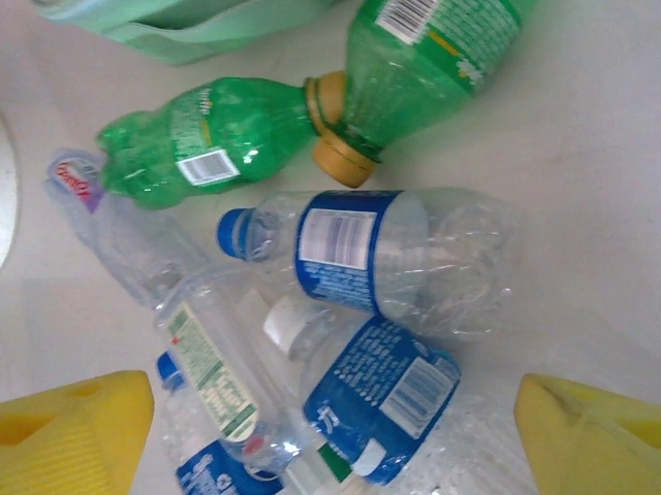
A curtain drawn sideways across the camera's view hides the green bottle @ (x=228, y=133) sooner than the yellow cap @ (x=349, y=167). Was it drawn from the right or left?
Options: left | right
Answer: left
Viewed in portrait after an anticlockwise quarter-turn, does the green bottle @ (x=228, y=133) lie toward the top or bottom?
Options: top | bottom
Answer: bottom
